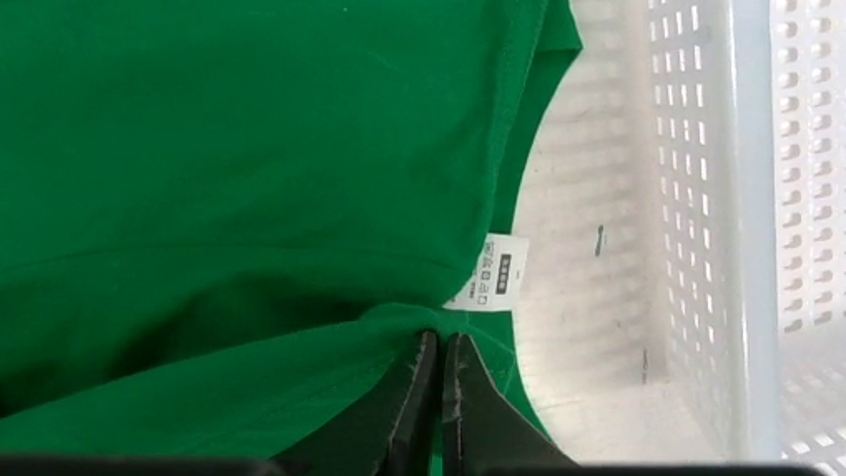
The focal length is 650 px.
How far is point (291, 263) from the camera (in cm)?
22.0
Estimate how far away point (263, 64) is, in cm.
20.7
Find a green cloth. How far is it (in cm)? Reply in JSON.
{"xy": [230, 163], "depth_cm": 21.1}
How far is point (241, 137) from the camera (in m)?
0.21
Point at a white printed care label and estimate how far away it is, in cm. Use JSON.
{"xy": [492, 288], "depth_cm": 24.3}
